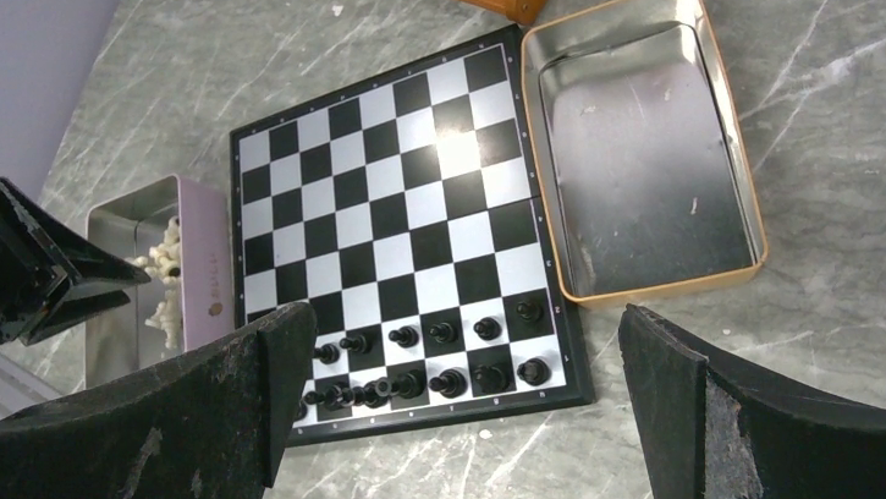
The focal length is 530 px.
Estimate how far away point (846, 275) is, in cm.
31.0
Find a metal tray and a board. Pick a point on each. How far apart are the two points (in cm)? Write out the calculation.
Metal tray: at (639, 158), depth ~ 36.4 cm
Board: at (391, 228), depth ~ 40.5 cm
Offset in the image plane ~ 18.3 cm
Depth offset = 40.5 - 36.4 = 4.1 cm
Distance = sqrt(offset in the image plane**2 + depth offset**2) = sqrt(18.3**2 + 4.1**2) = 18.8 cm
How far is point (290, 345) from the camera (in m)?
0.131
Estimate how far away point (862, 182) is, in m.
0.317
